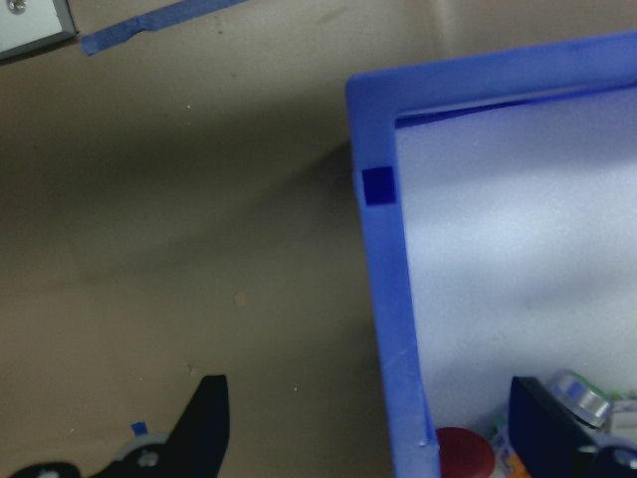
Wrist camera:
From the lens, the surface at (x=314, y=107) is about 25 centimeters away.
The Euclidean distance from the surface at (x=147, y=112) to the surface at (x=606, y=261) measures 25 centimeters.
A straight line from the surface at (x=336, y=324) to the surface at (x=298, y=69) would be 15 centimeters long.
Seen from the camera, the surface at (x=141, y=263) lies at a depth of 28 centimeters.
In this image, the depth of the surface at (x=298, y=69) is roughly 25 centimeters.
